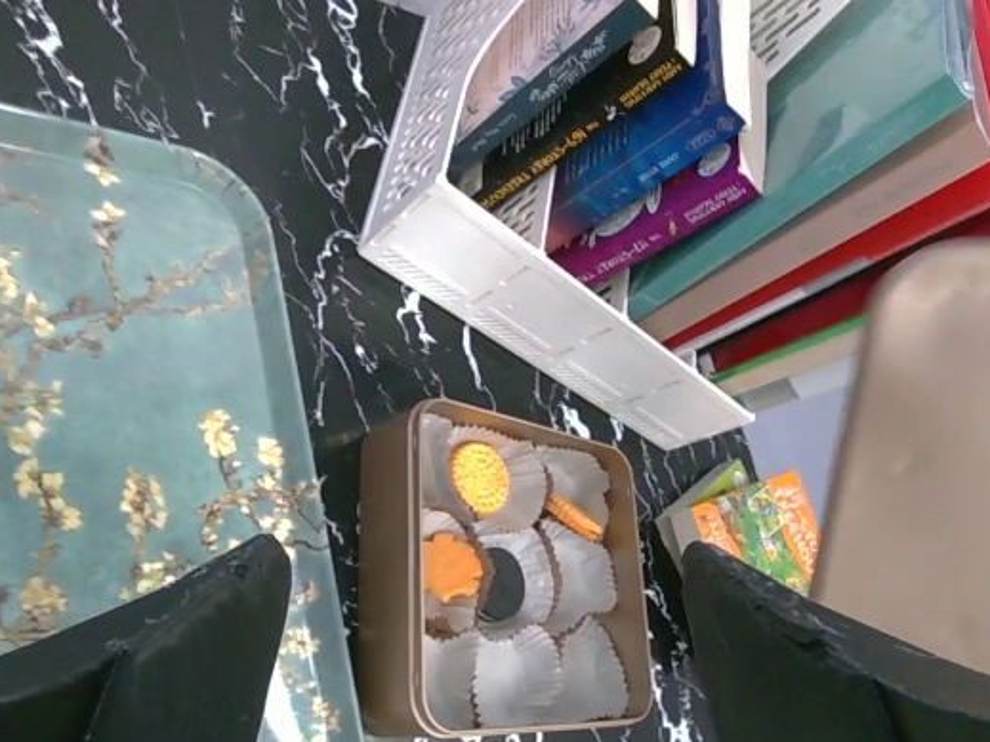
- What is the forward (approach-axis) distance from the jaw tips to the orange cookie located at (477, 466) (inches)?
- ~9.1in
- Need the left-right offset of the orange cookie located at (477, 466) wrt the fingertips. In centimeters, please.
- 1.3cm left
